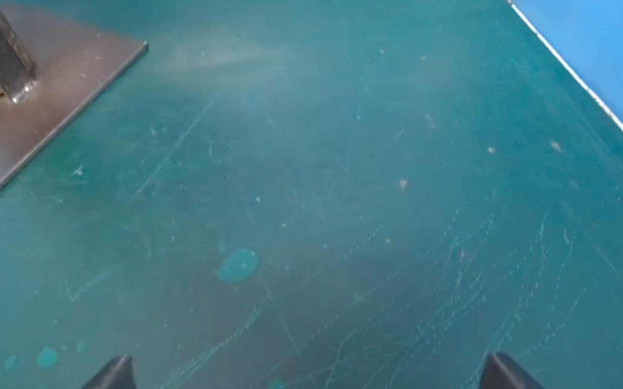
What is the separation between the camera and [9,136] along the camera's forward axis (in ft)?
0.78

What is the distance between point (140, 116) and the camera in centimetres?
25.1

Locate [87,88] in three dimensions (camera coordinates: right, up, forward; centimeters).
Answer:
(-15.3, 6.8, 26.0)

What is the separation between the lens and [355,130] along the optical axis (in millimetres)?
248

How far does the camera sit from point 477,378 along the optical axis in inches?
6.91

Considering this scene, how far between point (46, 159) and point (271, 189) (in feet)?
0.45

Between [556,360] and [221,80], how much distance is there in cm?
24.0

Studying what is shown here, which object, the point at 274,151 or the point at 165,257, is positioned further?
the point at 274,151

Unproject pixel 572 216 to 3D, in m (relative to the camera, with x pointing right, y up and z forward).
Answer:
(0.142, -0.010, 0.219)

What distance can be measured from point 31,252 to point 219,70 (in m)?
0.16

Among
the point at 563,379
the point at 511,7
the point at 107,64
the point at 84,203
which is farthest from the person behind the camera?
the point at 511,7

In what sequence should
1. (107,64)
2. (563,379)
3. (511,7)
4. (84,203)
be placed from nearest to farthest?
(563,379), (84,203), (107,64), (511,7)

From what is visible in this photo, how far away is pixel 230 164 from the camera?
0.23 meters

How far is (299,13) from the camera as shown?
318 millimetres

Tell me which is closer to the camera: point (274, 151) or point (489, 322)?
point (489, 322)

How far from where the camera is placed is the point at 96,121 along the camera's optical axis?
24.7 cm

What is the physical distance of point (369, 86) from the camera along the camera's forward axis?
27.0cm

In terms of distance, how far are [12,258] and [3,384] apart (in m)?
0.06

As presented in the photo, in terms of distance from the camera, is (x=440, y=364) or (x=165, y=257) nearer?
(x=440, y=364)

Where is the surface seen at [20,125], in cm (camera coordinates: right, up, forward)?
(-18.5, 4.2, 24.2)

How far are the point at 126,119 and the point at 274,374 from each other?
0.569 feet

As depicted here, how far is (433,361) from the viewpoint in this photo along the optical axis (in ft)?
0.58

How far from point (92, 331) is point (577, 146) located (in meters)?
0.28
